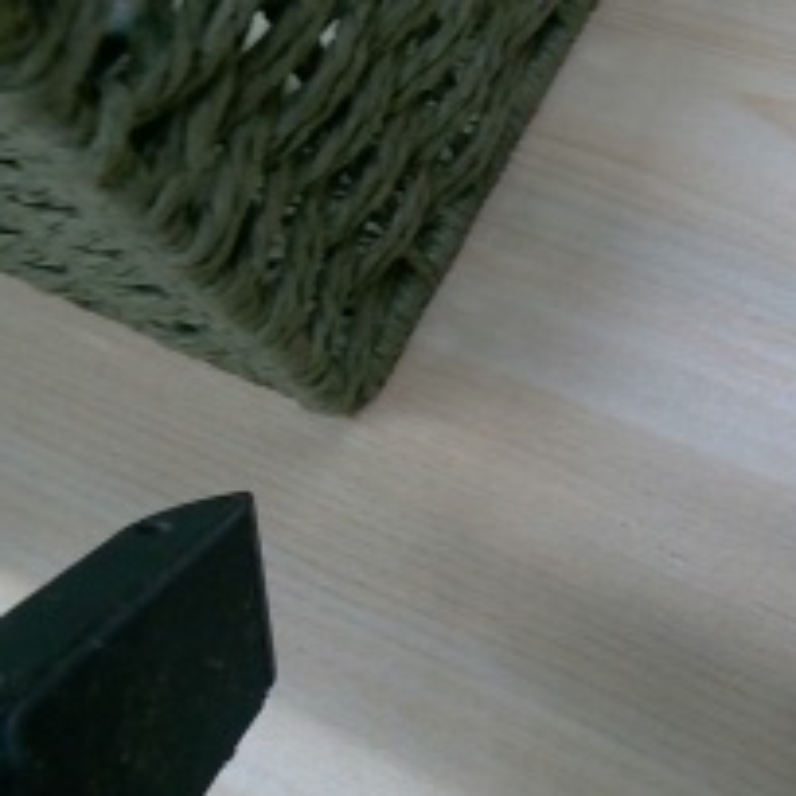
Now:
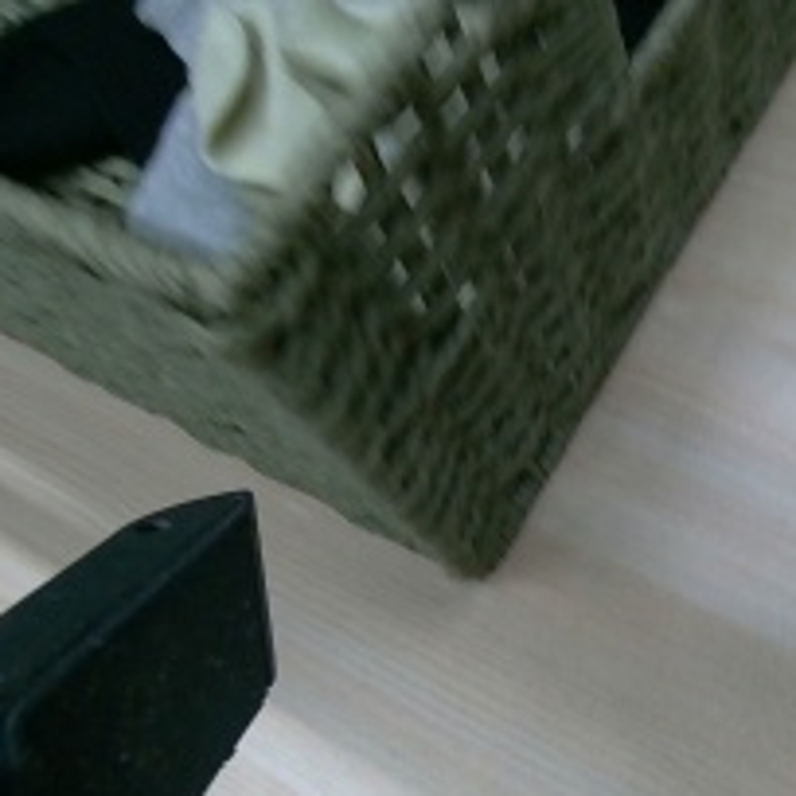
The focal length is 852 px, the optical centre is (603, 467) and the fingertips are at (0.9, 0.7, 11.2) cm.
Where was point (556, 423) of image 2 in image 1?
[447, 204]
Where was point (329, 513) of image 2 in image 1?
[147, 345]
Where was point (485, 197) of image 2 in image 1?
out of view
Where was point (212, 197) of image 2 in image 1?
out of view
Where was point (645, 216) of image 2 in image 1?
out of view
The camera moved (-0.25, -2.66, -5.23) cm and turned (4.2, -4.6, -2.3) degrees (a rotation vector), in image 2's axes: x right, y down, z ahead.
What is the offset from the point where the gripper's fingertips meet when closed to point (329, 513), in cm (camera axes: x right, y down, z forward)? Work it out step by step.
Same point in image 1: (147, 345)
Lens distortion: small
Corrected for the turn = (147, 345) rotated by (-4.2, 4.6, 2.3) degrees = (239, 396)
Parallax in y = 396 - 513 = -117 px
Pixels from centre = 396 - 467 = -71 px
Depth = (focal length * move down - pixels from centre * move ahead) / parallax = (852 * (-2.66) - (-71) * (-5.23)) / (-117) = (-2266.32 - 371.33) / (-117) = -2637.65 / (-117) = 22.5 cm
Right of the camera = (x - centre x) * depth / focal length = (329 - 603) * 22.5 / 852 = -7.2 cm
Down from the camera = (y - centre y) * depth / focal length = (513 - 467) * 22.5 / 852 = 1.2 cm
Offset = (right, down, depth) - fingertips = (-7.2, 1.2, 22.5) - (0.9, 0.7, 11.2) = (-8.1, 0.5, 11.3) cm
Would the fingertips close on that exact spot? no
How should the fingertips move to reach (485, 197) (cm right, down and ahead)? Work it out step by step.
Same point in image 1: out of view, so can't triangulate
Depth ≈ 13.9 cm
Right of the camera = (x - centre x) * depth / focal length = (485 - 603) * 13.9 / 852 = -1.9 cm
Down from the camera = (y - centre y) * depth / focal length = (197 - 467) * 13.9 / 852 = -4.4 cm
Offset = (right, down, depth) - fingertips = (-1.9, -4.4, 13.9) - (0.9, 0.7, 11.2) = (-2.8, -5.1, 2.7) cm
Would the fingertips close on that exact spot? no
